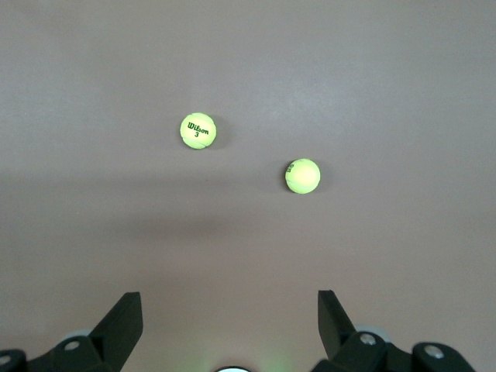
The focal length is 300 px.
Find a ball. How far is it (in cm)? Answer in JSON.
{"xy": [198, 131], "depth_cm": 55.6}
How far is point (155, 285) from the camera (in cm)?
67.8
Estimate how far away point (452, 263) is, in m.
0.666
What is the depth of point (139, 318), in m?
0.150
